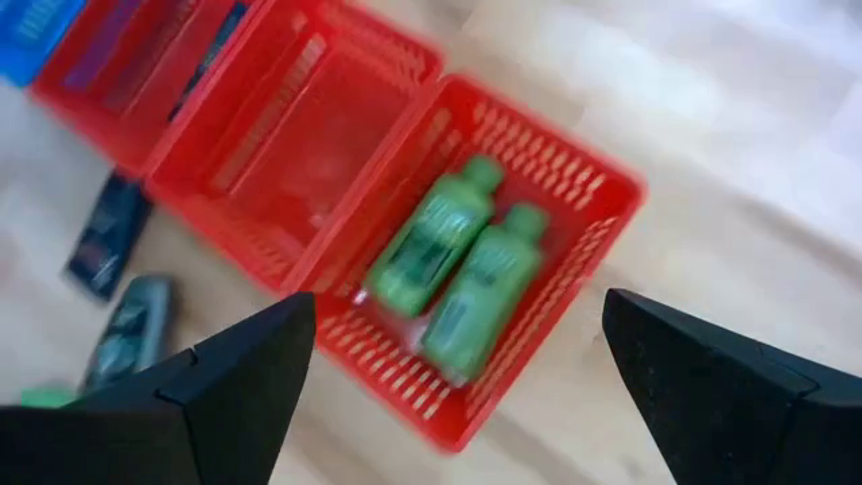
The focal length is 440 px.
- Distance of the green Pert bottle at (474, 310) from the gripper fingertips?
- about 0.124 m
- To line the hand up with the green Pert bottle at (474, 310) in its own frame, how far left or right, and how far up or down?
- right 0.013 m / down 0.059 m
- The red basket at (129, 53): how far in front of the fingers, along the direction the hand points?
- about 0.239 m
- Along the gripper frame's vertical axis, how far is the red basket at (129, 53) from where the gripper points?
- up 0.073 m
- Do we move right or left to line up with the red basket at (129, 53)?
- left
